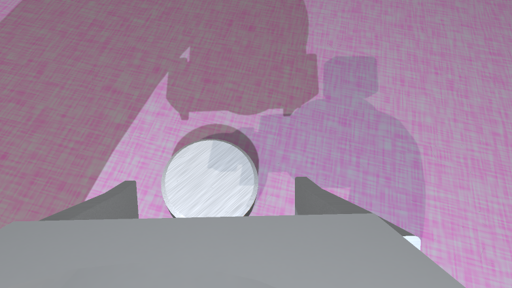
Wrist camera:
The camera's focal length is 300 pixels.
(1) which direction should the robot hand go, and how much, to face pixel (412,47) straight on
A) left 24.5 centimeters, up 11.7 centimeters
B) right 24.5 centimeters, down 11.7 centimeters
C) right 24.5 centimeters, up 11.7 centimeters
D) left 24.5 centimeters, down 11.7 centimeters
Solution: C
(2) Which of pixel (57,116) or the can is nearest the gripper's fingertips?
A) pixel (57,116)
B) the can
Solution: B
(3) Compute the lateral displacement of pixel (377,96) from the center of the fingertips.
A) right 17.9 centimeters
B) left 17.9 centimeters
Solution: A
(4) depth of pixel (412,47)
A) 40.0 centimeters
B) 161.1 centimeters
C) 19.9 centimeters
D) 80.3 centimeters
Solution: A
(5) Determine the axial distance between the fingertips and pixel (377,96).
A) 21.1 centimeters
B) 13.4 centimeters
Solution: A
